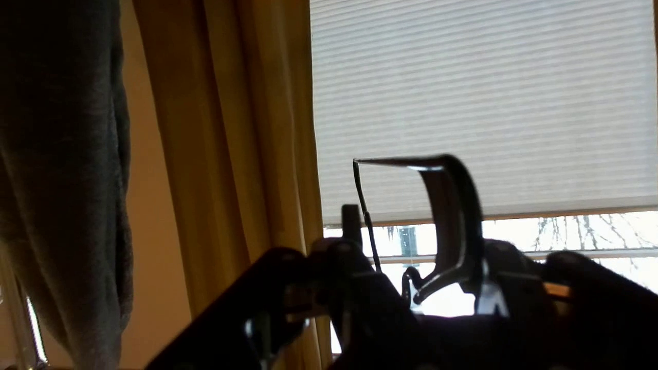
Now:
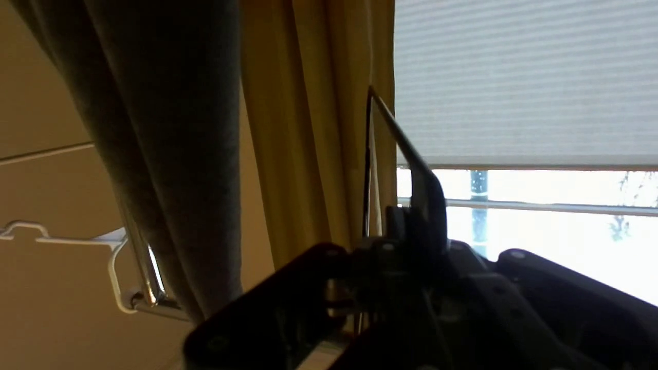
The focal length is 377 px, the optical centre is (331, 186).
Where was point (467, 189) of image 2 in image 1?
[397, 245]
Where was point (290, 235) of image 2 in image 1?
hidden
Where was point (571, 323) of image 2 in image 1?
on the gripper
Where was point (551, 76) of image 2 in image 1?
[452, 138]
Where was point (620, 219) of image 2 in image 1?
hidden
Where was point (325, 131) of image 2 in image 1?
[250, 194]
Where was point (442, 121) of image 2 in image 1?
[363, 181]
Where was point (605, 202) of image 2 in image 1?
hidden
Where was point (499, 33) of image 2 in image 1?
[405, 102]
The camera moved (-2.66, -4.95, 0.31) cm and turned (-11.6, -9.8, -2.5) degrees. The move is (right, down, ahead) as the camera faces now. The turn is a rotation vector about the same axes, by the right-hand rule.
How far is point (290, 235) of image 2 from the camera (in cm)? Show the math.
In image 1: hidden, so can't triangulate
Estimated depth ≈ 138.4 cm
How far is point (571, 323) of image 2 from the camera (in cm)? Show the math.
In image 1: it moves with the camera, so can't triangulate
Estimated depth ≈ 10.2 cm
